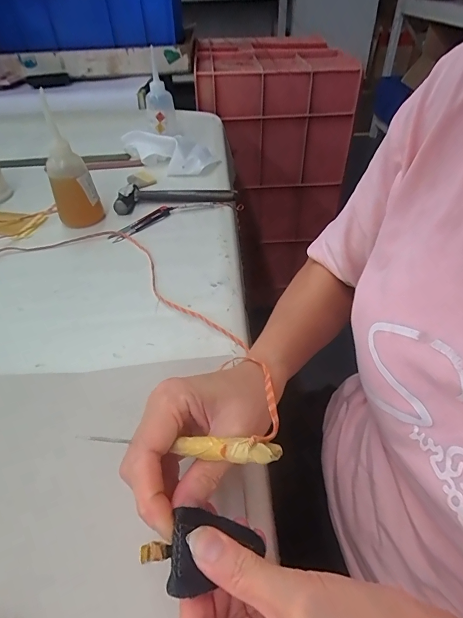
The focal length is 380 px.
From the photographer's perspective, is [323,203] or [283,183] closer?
[283,183]

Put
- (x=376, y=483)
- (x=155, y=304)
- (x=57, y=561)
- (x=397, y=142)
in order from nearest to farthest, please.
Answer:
(x=57, y=561) → (x=397, y=142) → (x=376, y=483) → (x=155, y=304)

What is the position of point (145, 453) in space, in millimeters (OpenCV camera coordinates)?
(-46, 78, 204)

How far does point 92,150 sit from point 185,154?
48.3cm

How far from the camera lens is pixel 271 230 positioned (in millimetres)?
1330

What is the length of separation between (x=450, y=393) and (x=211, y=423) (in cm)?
14.5

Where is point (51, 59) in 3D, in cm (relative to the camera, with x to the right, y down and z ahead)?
(-51.4, -71.1, 107.4)

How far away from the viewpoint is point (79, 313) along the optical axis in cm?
42.5

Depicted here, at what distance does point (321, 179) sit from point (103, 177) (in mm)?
729

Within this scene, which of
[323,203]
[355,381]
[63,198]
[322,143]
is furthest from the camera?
[323,203]

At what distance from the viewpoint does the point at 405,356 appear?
0.808ft

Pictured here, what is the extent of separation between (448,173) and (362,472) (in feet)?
0.871

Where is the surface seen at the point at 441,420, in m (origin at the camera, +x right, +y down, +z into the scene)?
(0.129, 0.069, 0.232)

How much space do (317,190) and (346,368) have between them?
1.014 m

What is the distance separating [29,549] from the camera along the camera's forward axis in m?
0.254

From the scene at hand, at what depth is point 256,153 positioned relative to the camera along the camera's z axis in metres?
1.148

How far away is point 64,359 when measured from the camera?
378mm

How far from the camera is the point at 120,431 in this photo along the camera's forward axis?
1.025ft

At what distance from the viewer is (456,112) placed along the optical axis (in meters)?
0.227

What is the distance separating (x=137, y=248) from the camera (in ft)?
1.748

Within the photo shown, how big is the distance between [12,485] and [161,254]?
317 mm

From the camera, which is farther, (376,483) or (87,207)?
(87,207)

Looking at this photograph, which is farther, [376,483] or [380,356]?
[376,483]
